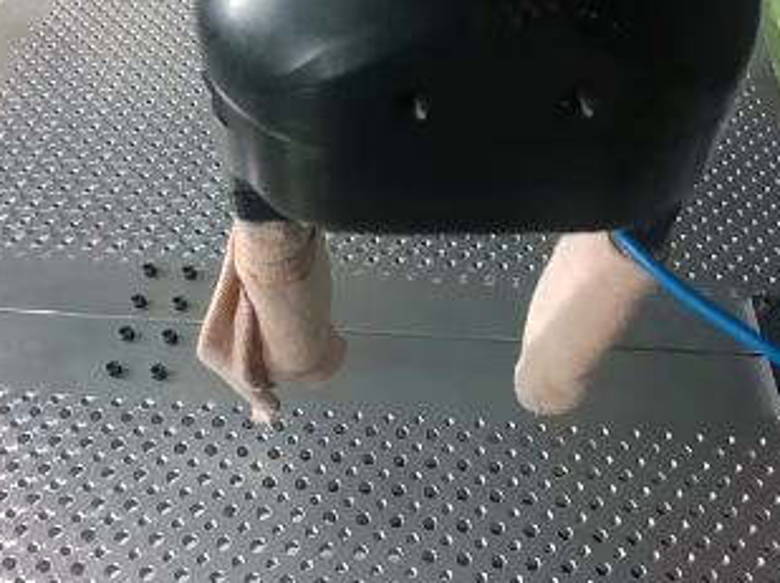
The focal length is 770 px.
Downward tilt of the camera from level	50 deg
